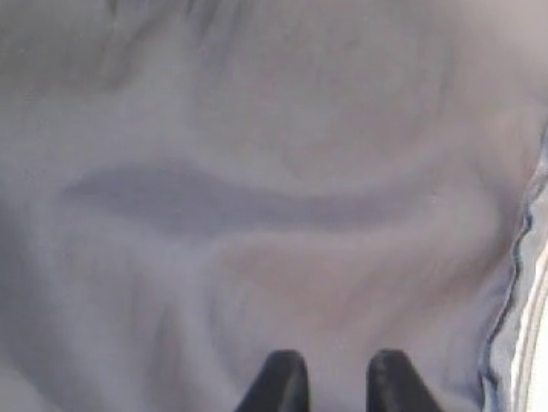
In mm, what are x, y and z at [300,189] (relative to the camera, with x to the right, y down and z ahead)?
(8, -5, 224)

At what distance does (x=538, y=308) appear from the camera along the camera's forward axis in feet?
0.734

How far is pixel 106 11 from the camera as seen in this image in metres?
0.224

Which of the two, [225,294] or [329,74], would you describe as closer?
[225,294]

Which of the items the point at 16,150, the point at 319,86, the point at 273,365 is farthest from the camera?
the point at 319,86

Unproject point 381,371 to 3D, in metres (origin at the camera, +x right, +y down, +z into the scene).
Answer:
(0.015, 0.023, 0.106)

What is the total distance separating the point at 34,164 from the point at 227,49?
6.9 cm

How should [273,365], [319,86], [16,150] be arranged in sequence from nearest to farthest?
[273,365], [16,150], [319,86]

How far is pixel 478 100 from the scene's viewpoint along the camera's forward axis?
241 millimetres

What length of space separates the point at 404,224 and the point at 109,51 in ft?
0.330

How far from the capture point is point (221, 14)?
237 millimetres

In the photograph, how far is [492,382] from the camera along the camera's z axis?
0.215 meters

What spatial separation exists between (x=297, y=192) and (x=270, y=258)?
2.4 centimetres

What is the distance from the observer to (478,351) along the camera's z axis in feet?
0.720

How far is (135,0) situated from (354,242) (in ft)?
0.321

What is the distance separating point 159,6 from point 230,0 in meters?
0.022

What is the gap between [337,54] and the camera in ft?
0.783

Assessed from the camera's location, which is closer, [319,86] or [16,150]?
[16,150]

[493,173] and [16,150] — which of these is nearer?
[16,150]

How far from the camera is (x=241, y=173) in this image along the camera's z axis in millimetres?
221

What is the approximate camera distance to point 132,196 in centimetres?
20.7

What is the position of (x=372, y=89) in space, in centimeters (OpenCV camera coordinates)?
(3.1, -3.7, 23.8)

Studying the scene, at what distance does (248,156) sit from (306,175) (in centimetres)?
1.8
